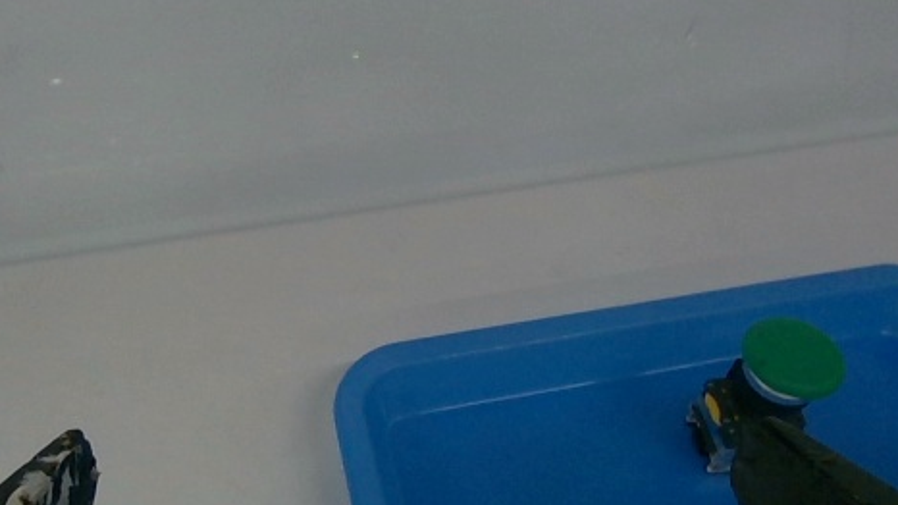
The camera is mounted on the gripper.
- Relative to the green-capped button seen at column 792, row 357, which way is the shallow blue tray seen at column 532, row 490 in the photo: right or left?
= left
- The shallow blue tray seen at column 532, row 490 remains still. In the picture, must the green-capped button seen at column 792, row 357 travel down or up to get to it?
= down
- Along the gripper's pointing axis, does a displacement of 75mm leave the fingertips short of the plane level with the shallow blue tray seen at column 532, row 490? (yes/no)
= Yes.
